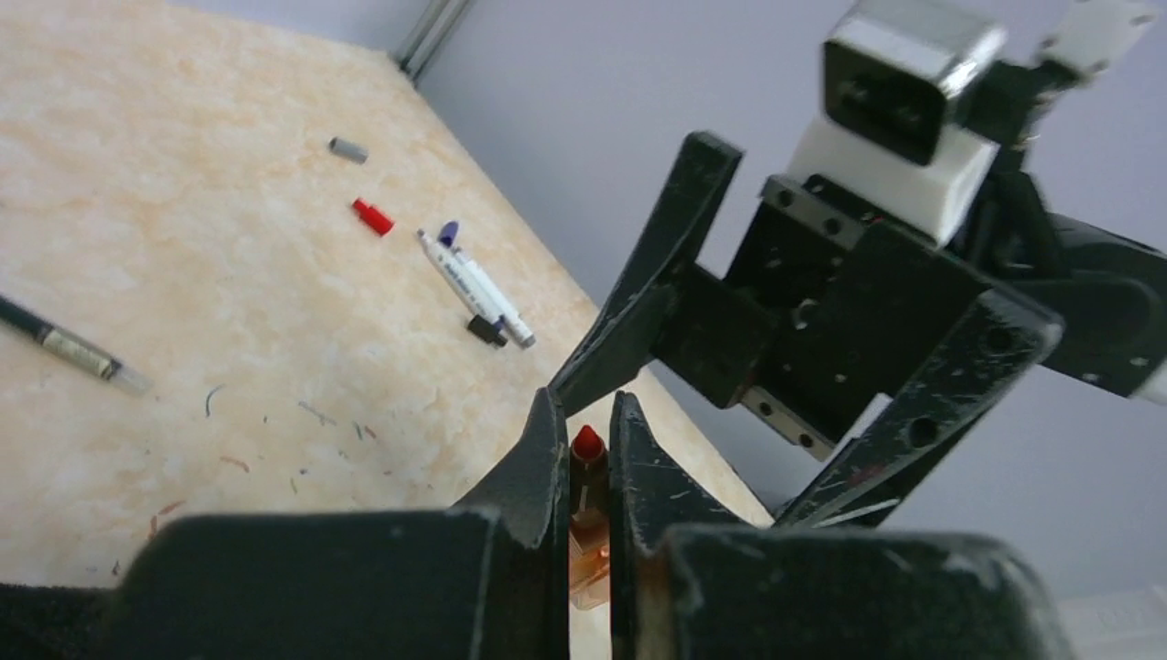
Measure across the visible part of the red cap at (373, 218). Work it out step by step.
Actual size ≈ 3.6 cm
Endpoints: (354, 201), (388, 230)
Size in pixels = √((388 − 354)² + (230 − 201)²) = 45 px
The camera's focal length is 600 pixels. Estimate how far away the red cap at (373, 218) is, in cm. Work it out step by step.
Distance from the camera = focal length × actual size ÷ size in pixels = 600 × 3.6 ÷ 45 = 48.0 cm
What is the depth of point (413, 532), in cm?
3.9
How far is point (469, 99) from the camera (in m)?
0.758
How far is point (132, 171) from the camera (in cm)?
35.6
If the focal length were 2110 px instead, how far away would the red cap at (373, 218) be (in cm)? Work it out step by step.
Distance from the camera = focal length × actual size ÷ size in pixels = 2110 × 3.6 ÷ 45 = 168.8 cm
